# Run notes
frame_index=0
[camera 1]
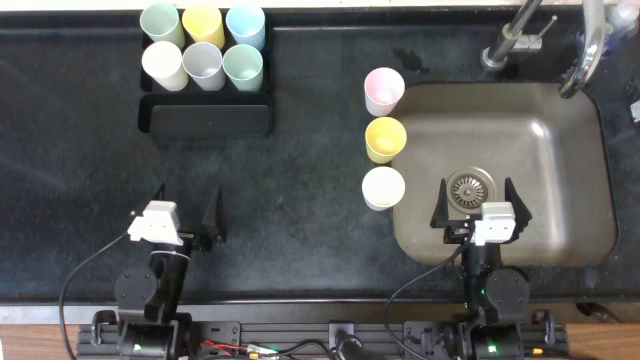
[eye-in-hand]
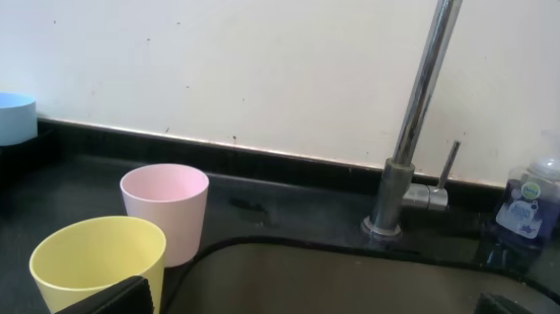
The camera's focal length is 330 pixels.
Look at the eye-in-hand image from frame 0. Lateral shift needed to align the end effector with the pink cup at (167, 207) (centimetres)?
Around 12.6 centimetres left.

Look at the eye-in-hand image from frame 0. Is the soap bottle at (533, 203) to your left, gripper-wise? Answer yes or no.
No

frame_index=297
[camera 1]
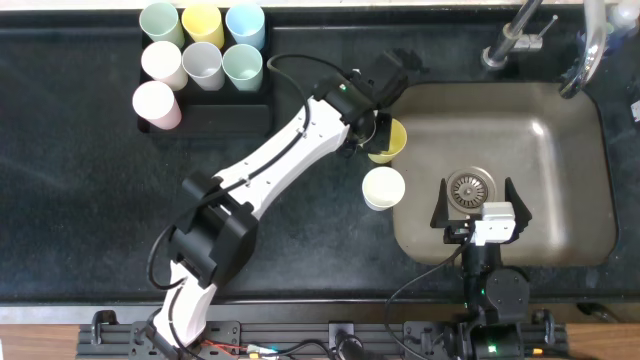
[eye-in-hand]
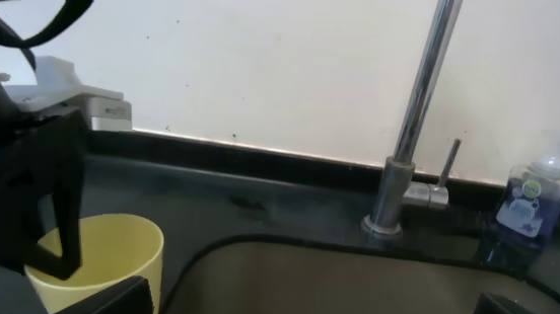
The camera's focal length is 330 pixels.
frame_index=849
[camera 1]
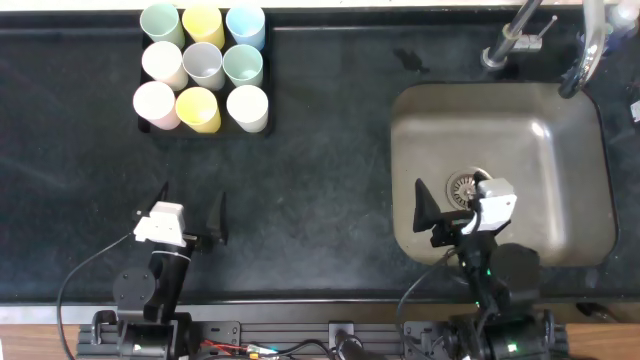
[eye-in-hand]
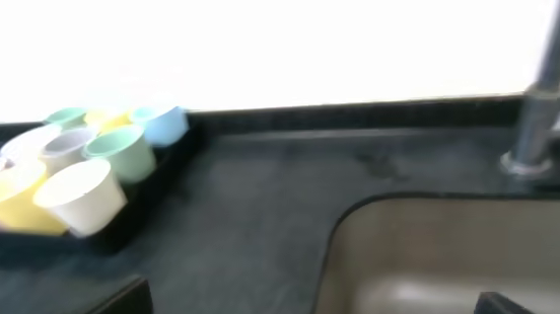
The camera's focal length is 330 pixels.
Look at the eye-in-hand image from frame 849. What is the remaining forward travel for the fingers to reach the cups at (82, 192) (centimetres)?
23.1 centimetres along the approach axis.

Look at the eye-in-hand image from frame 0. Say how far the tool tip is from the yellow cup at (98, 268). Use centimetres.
The fingertips are 22.0 centimetres from the yellow cup at (98, 268).

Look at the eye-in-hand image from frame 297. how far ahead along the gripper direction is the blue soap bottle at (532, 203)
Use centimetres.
It's 30.8 centimetres.

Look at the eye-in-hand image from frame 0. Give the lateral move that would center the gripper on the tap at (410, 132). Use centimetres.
Roughly 10.7 centimetres right for the tap at (410, 132).

